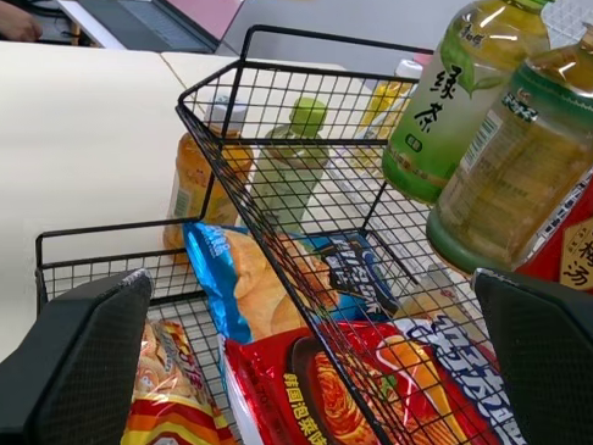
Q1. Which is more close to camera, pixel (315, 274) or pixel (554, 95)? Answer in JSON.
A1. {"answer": "pixel (554, 95)"}

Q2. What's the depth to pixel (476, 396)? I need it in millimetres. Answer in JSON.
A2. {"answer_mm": 316}

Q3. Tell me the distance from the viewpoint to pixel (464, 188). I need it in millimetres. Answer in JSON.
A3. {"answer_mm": 273}

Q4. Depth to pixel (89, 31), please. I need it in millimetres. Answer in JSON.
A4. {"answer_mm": 1065}

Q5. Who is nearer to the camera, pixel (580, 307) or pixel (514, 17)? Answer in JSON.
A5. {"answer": "pixel (580, 307)"}

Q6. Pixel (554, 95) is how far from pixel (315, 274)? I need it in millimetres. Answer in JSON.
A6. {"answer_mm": 190}

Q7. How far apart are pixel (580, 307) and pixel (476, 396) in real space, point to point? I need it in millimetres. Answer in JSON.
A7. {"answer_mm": 272}

